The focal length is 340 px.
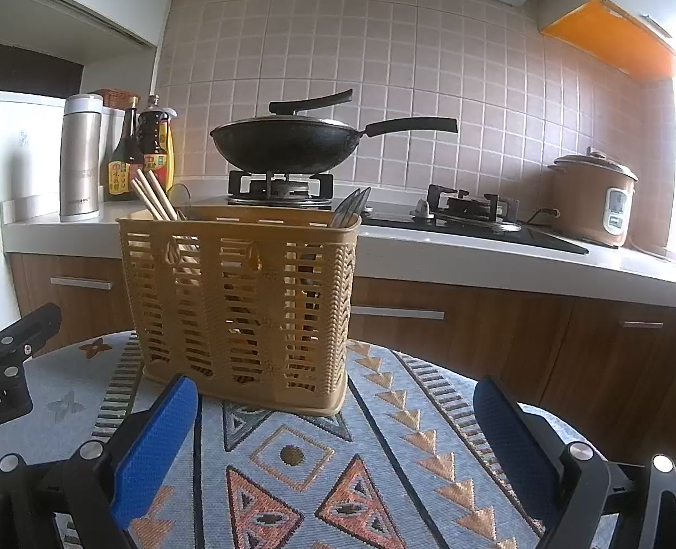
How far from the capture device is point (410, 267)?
0.409 meters

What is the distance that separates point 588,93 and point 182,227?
52.30 inches

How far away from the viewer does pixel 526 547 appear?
130mm

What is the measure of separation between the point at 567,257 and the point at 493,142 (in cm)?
62.3

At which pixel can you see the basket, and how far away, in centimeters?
(240,309), 23.1 centimeters

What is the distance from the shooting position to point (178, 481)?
17.2cm

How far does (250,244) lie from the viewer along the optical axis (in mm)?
213

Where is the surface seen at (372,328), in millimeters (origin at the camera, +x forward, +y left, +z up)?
(442, -45, -70)

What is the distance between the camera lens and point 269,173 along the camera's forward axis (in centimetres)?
63.2

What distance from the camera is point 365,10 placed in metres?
0.805

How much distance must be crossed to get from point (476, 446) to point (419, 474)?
56 millimetres

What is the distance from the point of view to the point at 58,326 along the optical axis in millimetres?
146

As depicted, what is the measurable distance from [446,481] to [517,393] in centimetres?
38.0

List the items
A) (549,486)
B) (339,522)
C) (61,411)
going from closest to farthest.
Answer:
(549,486)
(339,522)
(61,411)

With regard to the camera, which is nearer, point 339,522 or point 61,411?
point 339,522

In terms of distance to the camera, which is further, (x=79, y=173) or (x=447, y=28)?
(x=447, y=28)

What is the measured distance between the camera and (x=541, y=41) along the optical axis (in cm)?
79.9

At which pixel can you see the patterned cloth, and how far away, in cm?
[340, 486], 18.6 cm

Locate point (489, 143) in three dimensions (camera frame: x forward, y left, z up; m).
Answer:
(0.918, -0.463, 0.406)
